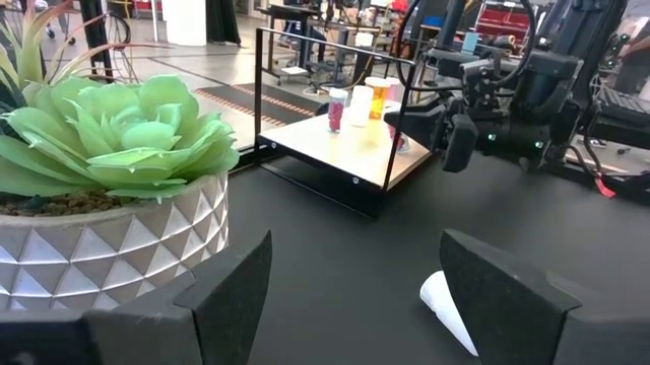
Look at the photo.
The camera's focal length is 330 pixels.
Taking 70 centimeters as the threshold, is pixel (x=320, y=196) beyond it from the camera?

no

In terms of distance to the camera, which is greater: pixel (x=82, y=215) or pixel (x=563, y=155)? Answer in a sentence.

It's pixel (x=563, y=155).

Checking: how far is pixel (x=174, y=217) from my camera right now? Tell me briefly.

About 14.1 centimeters from the camera.

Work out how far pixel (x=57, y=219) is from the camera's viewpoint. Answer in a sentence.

Its depth is about 11.8 centimeters.

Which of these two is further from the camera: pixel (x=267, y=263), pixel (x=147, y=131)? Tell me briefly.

Pixel (x=147, y=131), I'd say.

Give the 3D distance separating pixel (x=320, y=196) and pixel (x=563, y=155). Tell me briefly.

Roughly 39.8 centimeters.

